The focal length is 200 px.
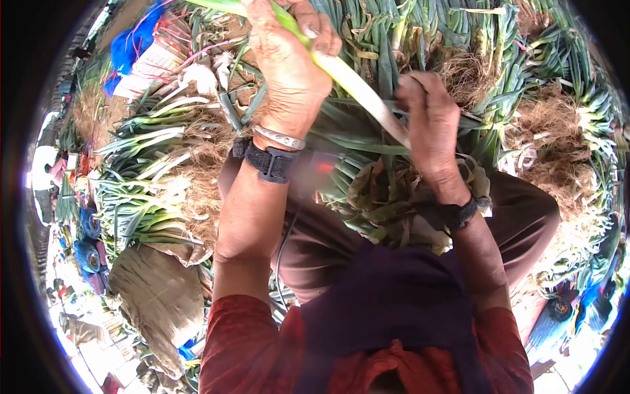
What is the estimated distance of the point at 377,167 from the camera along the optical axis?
525mm

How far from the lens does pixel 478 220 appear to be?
0.212 m

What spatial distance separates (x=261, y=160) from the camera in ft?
0.611

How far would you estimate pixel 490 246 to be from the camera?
0.696 feet

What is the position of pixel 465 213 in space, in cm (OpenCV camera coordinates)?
(16.3, 1.9, 21.0)

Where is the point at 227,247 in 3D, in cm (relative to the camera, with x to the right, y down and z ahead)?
(-13.4, 6.3, 22.6)

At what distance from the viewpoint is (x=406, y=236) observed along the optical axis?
1.656 feet

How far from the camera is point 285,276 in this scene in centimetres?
32.9

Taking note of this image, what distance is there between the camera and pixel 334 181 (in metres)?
0.589

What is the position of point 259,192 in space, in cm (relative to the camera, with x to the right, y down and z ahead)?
(-7.8, -0.5, 20.3)

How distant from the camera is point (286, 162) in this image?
19.3 centimetres

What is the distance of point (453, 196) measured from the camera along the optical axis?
8.04 inches
